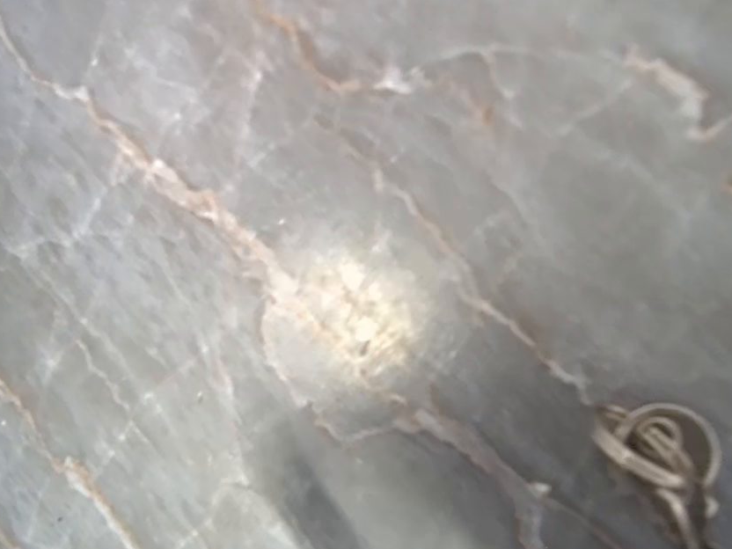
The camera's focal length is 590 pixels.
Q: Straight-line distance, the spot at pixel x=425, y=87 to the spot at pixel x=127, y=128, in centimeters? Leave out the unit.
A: 6.4
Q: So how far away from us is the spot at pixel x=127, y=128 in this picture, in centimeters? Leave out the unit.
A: 12.2
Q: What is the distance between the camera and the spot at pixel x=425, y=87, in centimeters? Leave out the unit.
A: 9.8
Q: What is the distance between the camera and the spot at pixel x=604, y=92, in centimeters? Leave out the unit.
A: 8.7
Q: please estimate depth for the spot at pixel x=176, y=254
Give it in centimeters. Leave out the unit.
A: 12.2
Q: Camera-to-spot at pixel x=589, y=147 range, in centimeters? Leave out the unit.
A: 8.9
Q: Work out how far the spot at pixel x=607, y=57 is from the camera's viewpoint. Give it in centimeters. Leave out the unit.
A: 8.7
